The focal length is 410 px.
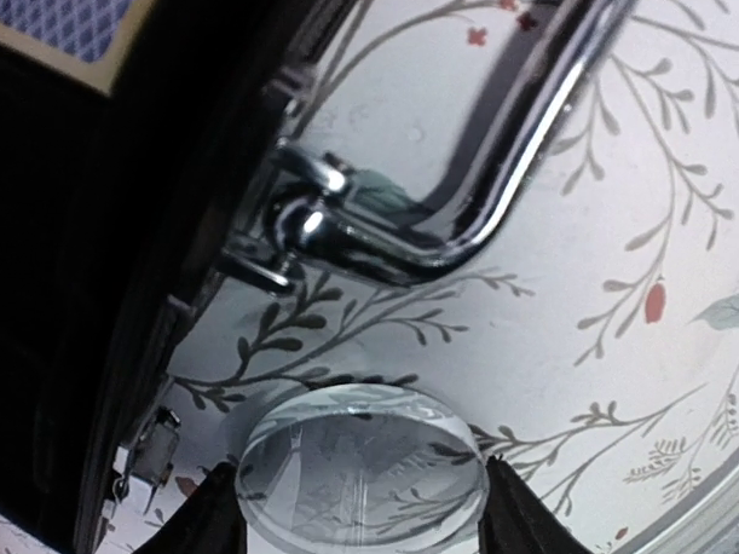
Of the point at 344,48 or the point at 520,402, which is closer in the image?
the point at 344,48

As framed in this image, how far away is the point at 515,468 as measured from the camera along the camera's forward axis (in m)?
0.10

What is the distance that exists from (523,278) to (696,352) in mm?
65

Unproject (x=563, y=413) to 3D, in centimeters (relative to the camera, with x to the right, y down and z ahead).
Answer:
(4.9, 3.4, 9.3)

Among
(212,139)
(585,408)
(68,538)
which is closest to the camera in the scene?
(212,139)

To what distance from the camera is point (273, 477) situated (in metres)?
0.09

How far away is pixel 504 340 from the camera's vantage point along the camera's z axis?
8.5 centimetres

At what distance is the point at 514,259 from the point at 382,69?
44mm

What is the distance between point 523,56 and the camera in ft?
0.21

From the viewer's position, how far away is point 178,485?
99 mm

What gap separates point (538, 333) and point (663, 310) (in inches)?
1.41

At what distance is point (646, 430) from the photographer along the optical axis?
0.323ft

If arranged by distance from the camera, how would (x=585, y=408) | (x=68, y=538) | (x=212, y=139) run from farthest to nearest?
(x=585, y=408) > (x=68, y=538) > (x=212, y=139)

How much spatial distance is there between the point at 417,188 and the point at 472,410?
0.05 m

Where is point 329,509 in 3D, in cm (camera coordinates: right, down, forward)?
(-1.0, 6.0, 9.5)

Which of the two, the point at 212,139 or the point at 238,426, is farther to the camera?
the point at 238,426

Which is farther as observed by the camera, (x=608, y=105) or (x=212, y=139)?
(x=608, y=105)

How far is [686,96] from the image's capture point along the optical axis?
0.217 ft

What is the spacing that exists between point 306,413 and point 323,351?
0.01m

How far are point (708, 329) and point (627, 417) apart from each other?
0.03 m

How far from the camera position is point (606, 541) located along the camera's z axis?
0.393ft

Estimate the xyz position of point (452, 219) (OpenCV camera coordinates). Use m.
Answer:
(0.014, -0.009, 0.066)

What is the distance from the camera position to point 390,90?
6.7cm
